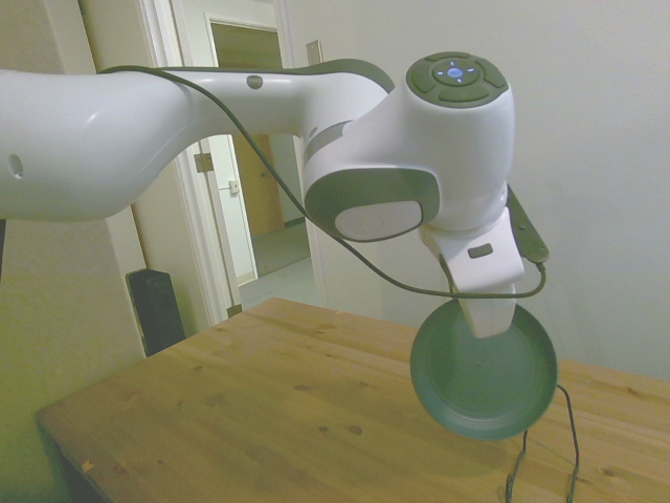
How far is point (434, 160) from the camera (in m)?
0.30
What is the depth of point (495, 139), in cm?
29.2
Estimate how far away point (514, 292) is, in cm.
37.9
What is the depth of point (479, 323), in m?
0.40
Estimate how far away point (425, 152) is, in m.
0.30
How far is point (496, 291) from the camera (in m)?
0.38
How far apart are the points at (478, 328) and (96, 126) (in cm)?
37.2
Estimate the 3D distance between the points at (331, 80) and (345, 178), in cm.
12.1
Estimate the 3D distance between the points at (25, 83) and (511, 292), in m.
0.42
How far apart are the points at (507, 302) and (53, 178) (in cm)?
38.2
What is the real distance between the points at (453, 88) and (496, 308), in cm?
21.0
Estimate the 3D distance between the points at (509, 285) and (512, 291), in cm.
0.6
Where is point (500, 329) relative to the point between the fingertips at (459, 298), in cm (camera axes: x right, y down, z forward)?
-0.3, 1.5, -15.0
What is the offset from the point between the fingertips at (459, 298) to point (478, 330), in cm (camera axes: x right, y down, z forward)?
-2.7, 1.5, -15.5
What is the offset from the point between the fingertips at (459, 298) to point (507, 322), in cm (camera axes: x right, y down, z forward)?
0.0, 0.6, -15.9
